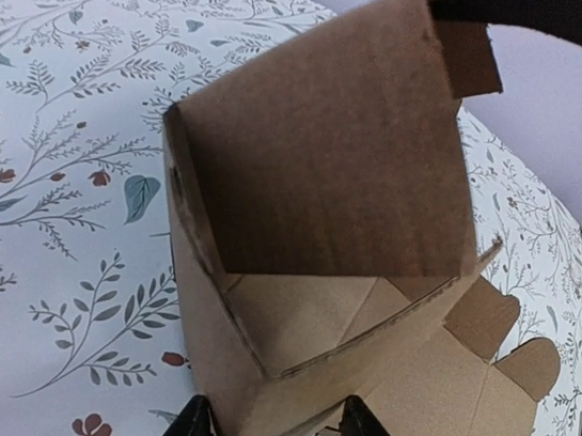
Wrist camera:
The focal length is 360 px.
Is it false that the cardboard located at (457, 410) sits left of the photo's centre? yes
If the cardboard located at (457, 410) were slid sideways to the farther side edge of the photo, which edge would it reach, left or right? left
